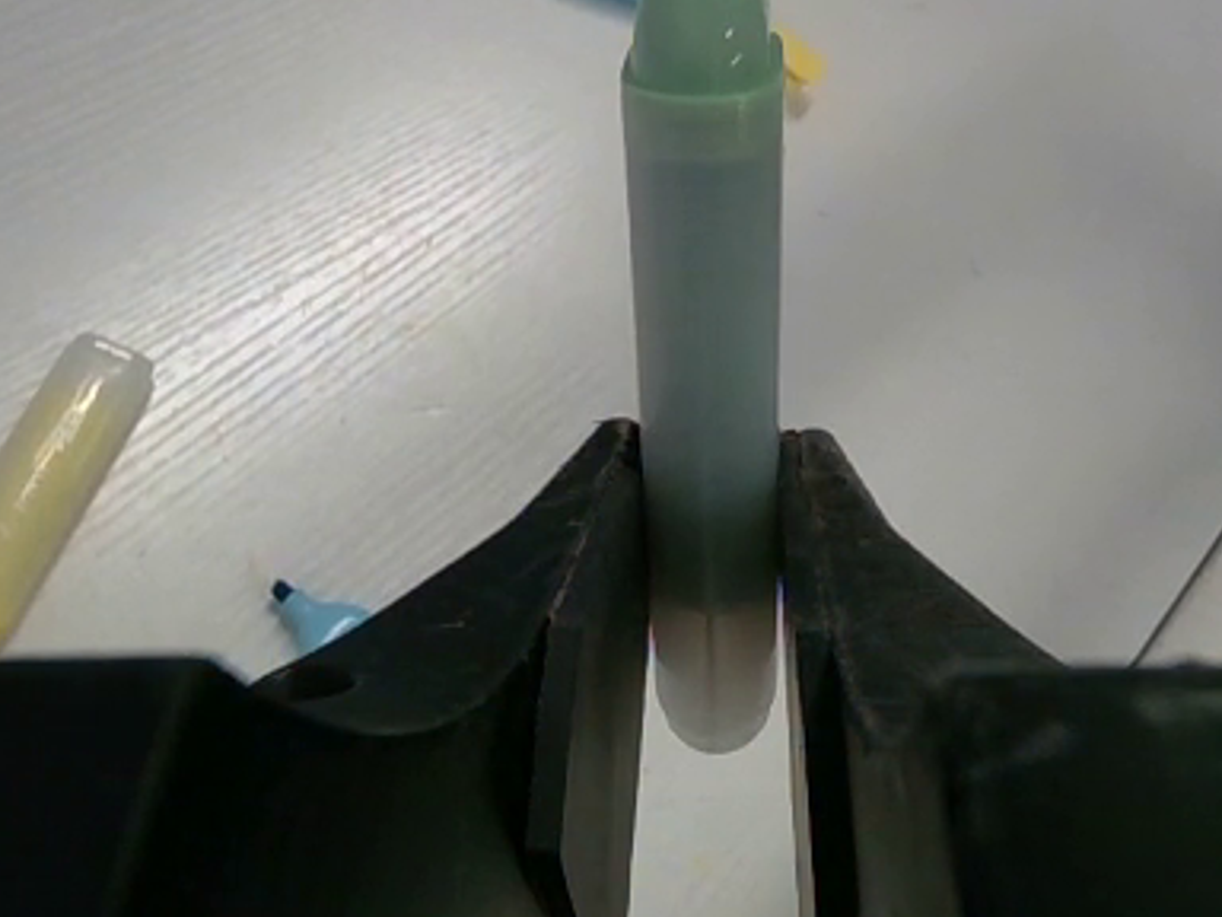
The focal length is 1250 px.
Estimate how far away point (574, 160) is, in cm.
43.4
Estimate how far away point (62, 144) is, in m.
0.363
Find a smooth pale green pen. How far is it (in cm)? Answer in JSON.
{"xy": [704, 74], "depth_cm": 10.4}
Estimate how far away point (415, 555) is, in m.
0.359
